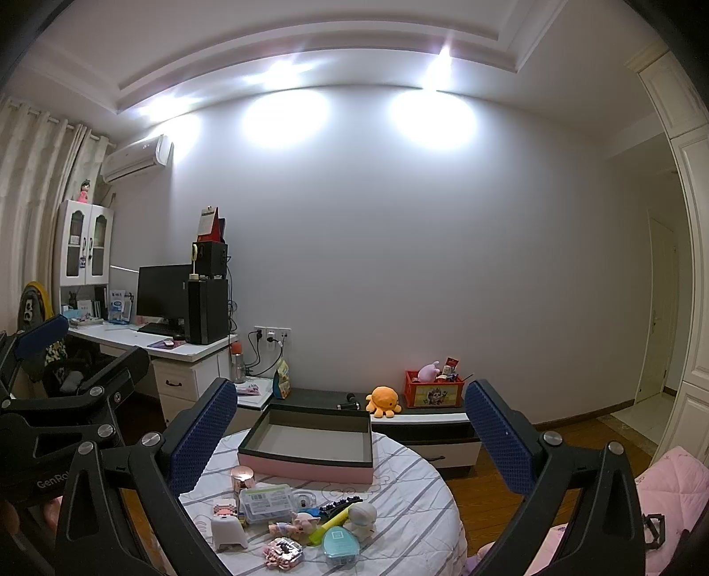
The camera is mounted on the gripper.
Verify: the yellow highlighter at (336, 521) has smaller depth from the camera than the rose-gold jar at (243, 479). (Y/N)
Y.
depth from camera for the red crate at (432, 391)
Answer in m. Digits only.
1.43
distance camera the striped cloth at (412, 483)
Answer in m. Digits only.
0.45
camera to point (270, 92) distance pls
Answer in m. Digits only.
1.55
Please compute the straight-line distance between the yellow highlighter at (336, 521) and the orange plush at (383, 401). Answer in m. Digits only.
1.06
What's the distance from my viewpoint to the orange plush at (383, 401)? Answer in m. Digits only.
1.36
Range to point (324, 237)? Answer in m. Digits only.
1.60
